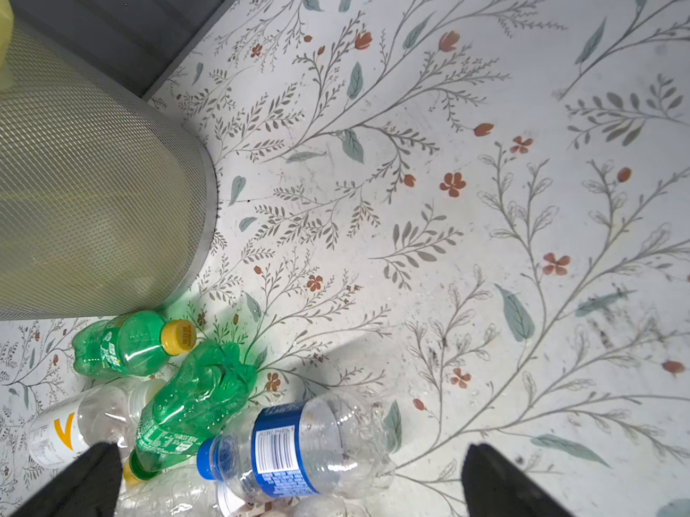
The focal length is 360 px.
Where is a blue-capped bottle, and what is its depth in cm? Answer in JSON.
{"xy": [298, 449], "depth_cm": 22.9}
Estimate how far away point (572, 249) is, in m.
0.21
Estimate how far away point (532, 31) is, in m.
0.24
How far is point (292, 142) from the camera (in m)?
0.34
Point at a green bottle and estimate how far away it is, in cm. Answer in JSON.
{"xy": [128, 345], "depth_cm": 34.6}
